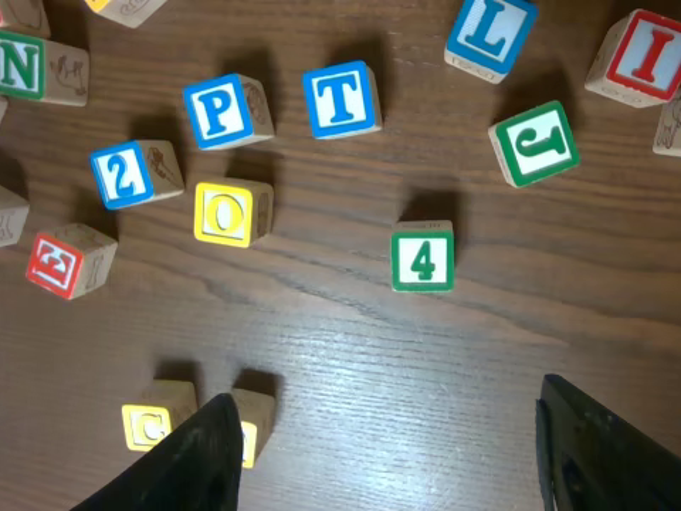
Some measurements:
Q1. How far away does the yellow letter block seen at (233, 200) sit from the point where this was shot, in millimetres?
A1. It's about 228 mm away.

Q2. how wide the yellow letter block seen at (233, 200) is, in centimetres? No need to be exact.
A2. 4 cm

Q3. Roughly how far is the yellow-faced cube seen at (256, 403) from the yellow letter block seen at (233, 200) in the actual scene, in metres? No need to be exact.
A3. It's about 0.12 m.

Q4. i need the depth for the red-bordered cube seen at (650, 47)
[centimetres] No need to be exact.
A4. 19 cm, roughly.

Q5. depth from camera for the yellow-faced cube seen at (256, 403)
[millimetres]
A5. It's 274 mm away.

